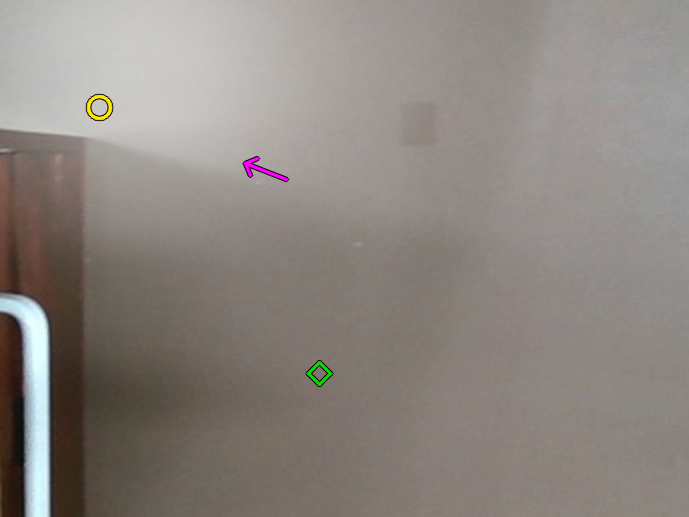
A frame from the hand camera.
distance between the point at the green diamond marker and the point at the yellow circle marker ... 242 mm.
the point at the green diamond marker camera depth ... 569 mm.
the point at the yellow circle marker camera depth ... 545 mm.
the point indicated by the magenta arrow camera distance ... 548 mm.
